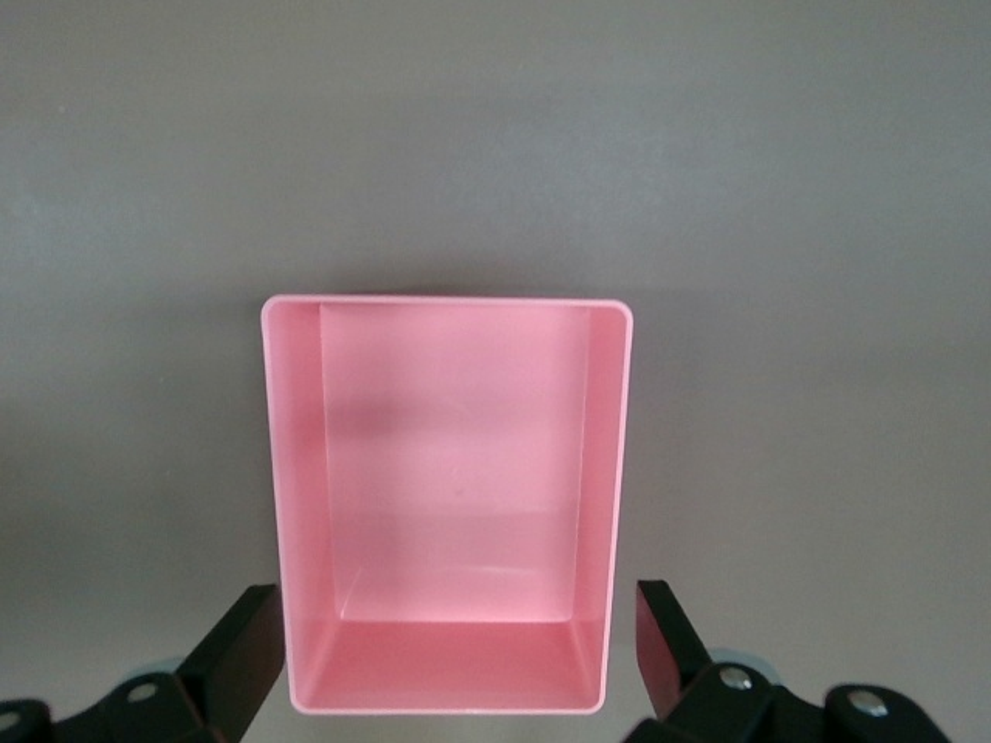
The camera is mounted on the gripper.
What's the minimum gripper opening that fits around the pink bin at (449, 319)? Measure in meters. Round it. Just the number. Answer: 0.24
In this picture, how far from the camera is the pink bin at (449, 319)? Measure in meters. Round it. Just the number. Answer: 0.49
